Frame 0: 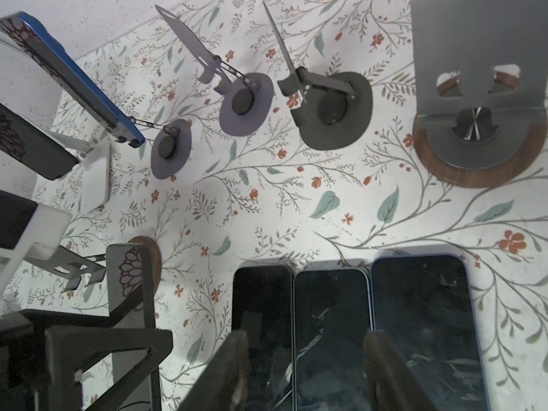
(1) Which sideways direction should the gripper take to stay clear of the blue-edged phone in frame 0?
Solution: Right
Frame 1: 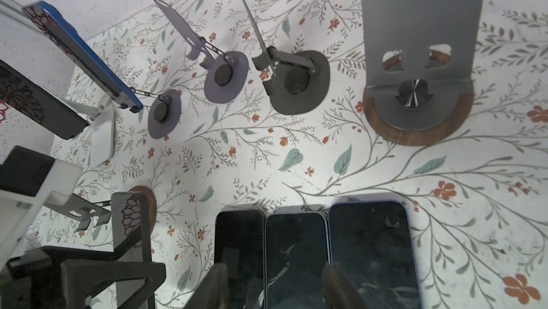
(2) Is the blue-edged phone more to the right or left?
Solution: Left
